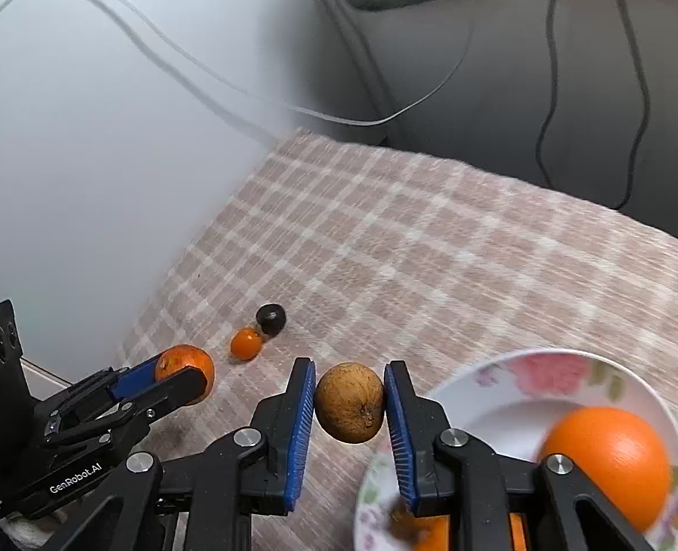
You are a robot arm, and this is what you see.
Input: The small brown fruit seen at x=349, y=402 and the flowered bowl seen at x=533, y=372: which is further from the camera?
Output: flowered bowl
Input: The spot at pixel x=137, y=126 and the spot at pixel x=176, y=262: which is further from the camera?
Output: spot at pixel x=176, y=262
Input: The spot at pixel x=150, y=201 and the spot at pixel x=373, y=120: which is further from the camera?
Output: spot at pixel x=373, y=120
